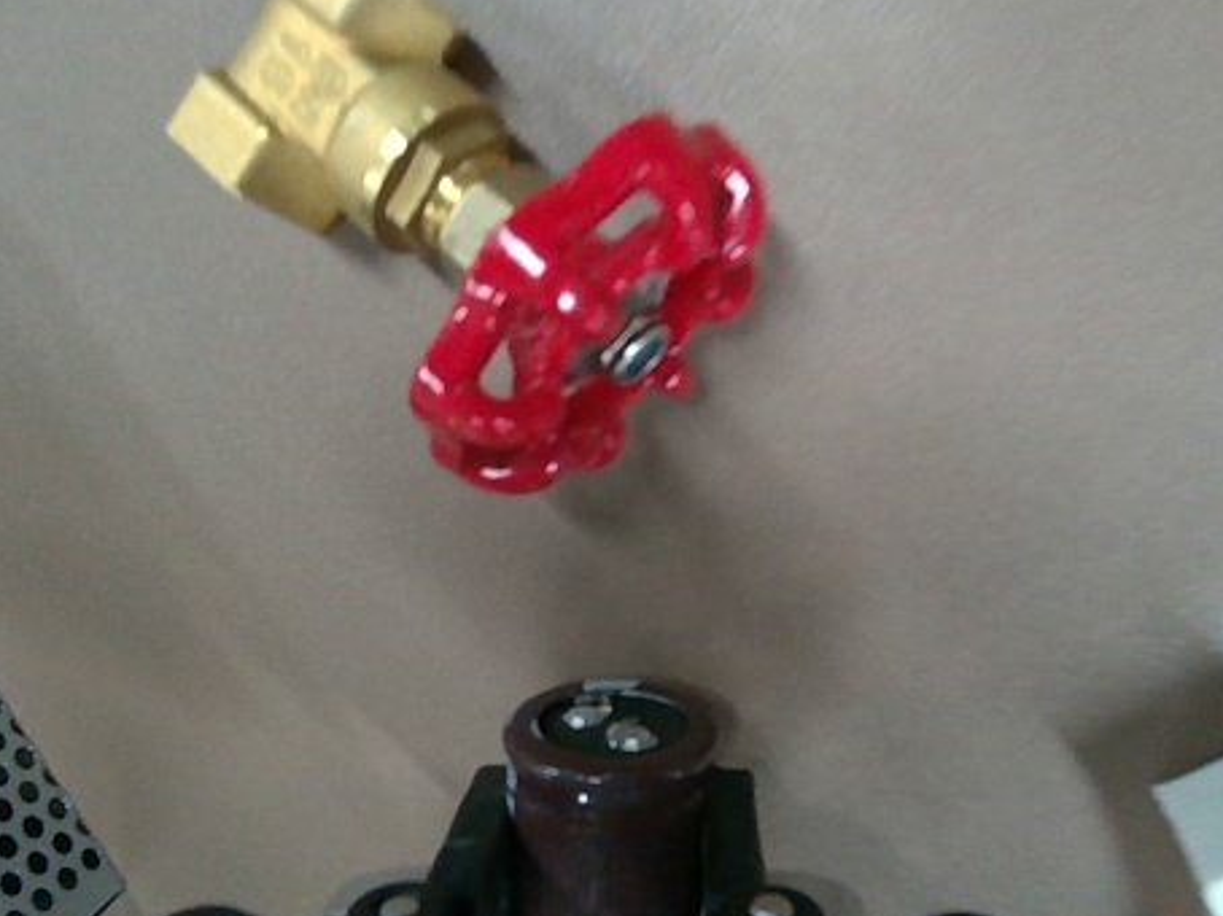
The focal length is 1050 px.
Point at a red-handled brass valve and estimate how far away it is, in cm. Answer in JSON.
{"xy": [340, 117], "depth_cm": 12.7}
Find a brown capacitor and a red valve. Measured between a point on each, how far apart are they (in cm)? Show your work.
Brown capacitor: at (610, 755), depth ≈ 14.1 cm
Red valve: at (593, 313), depth ≈ 10.8 cm
Difference in the image plane ≈ 5.4 cm
Depth difference = 14.1 - 10.8 = 3.3 cm
Distance = sqrt(difference in the image plane^2 + depth difference^2) = sqrt(5.4^2 + 3.3^2) = 6.3 cm
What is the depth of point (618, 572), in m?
0.161
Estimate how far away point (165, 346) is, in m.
0.163
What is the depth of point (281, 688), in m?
0.173
